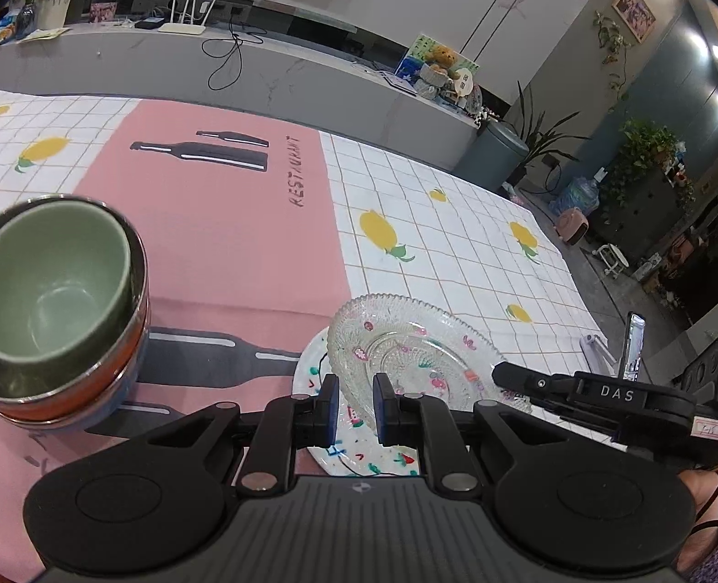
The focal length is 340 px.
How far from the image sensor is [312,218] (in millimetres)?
366

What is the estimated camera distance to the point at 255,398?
0.222 m

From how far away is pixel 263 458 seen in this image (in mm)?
67

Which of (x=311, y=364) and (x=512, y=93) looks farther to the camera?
(x=512, y=93)

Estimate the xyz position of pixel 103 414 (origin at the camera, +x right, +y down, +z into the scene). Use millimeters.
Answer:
(-133, 63, 132)

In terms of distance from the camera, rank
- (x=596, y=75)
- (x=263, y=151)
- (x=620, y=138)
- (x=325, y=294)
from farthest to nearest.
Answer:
(x=620, y=138)
(x=596, y=75)
(x=263, y=151)
(x=325, y=294)

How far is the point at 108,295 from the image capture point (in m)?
0.154

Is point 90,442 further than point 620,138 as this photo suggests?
No

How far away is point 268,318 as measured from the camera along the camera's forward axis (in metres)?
0.268

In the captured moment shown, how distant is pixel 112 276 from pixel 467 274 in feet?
1.302

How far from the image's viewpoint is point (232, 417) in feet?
0.284

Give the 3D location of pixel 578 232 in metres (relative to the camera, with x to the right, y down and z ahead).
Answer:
(1.473, -0.404, 1.938)

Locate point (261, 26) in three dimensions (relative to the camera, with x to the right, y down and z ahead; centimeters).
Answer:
(-46.2, -126.0, 120.6)

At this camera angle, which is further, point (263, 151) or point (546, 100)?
point (546, 100)

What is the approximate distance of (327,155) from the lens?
1.540 feet

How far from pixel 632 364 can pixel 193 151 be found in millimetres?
669

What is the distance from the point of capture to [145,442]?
2.54 inches

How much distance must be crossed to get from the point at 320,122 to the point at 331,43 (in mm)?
453

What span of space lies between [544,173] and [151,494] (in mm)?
2745

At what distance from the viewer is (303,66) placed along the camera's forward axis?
119.5cm

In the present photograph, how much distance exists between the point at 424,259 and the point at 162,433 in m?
0.372

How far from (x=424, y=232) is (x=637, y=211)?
9.475 ft

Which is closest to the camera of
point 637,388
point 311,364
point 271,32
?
point 637,388
